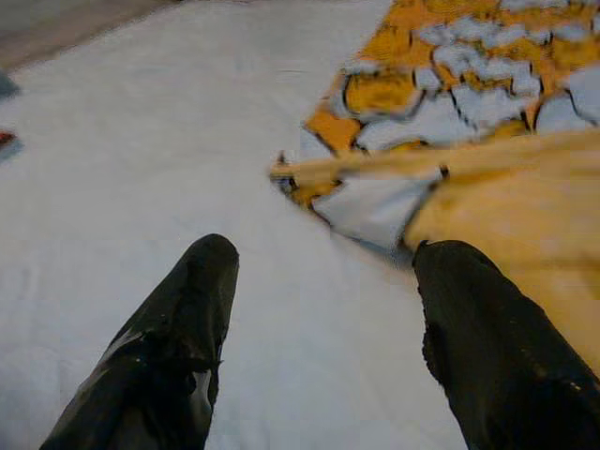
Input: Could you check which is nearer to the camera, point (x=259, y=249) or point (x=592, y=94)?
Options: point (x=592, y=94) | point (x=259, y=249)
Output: point (x=259, y=249)
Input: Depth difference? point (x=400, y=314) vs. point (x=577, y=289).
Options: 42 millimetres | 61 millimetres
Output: 61 millimetres
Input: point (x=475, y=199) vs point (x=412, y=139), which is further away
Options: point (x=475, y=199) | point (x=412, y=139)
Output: point (x=412, y=139)
